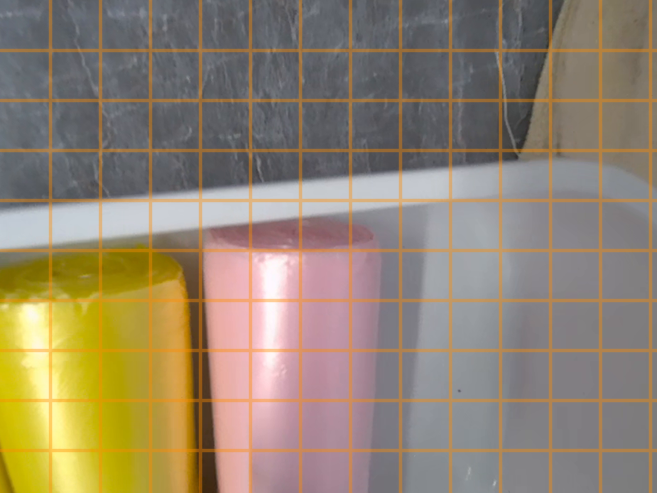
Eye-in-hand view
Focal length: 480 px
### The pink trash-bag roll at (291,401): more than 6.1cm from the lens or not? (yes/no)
Yes.

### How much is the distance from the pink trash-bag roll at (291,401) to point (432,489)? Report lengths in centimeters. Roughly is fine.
Roughly 10cm.

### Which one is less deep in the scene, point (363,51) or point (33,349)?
Point (33,349).

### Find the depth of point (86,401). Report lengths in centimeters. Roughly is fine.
Roughly 9cm.

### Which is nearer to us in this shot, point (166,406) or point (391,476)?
Point (166,406).

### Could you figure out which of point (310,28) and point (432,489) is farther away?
Point (432,489).

